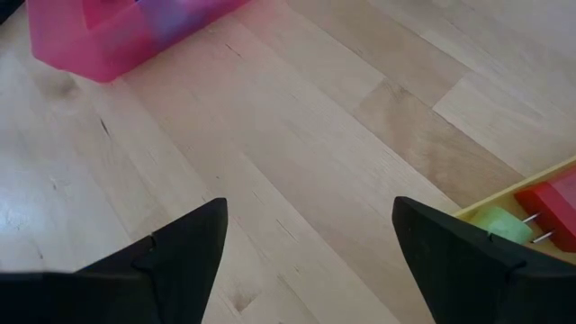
In the left-right direction, how far is the red block at pixel <546, 199> from the fingers? (Unit: metres)
Right: 0.152 m.
How far left/right must the TCP travel to sit in line with the yellow tray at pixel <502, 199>? (Unit: metres)
Right: 0.146 m.
